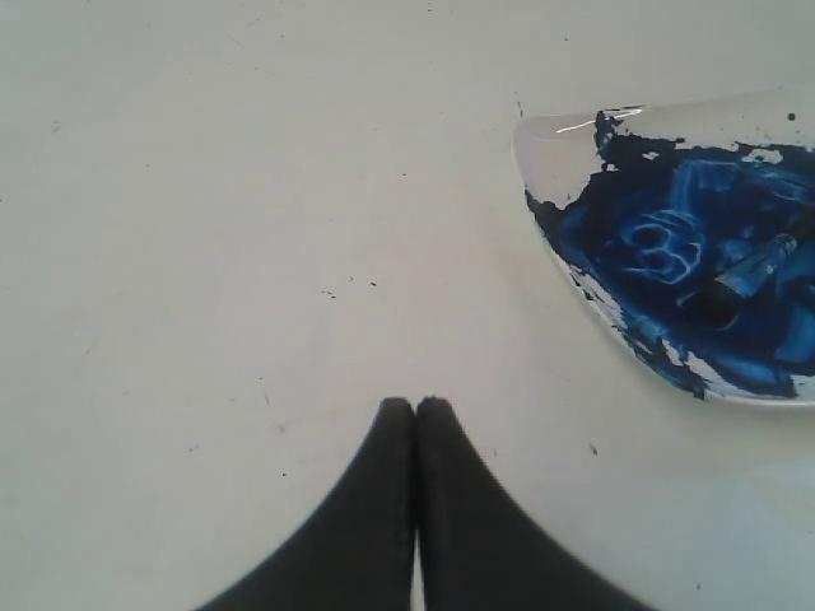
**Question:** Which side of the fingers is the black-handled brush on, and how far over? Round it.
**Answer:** right 0.16 m

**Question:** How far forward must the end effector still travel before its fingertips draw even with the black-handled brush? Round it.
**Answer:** about 0.19 m

